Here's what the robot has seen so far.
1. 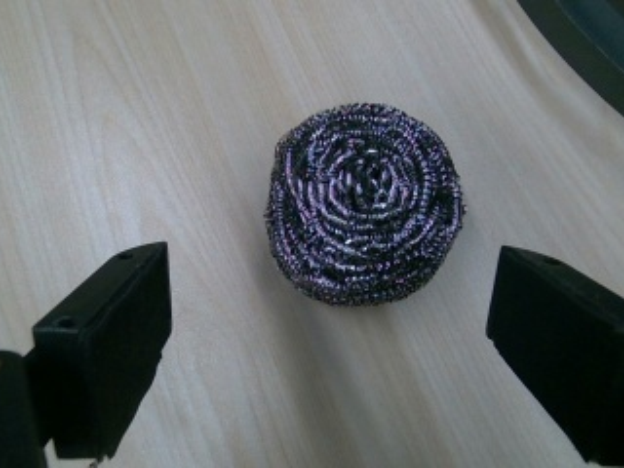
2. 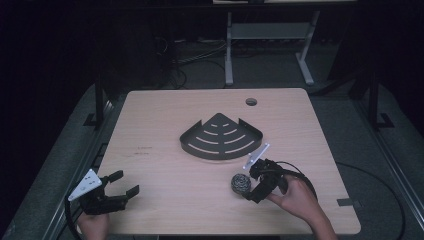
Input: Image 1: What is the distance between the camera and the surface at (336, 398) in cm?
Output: 14.6
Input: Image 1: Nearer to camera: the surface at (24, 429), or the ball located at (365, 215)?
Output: surface at (24, 429)
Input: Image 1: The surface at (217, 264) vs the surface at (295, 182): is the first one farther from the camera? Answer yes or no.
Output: Yes
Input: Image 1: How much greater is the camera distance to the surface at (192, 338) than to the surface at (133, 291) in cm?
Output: 7.6
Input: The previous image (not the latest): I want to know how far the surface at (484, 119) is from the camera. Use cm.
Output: 16.1
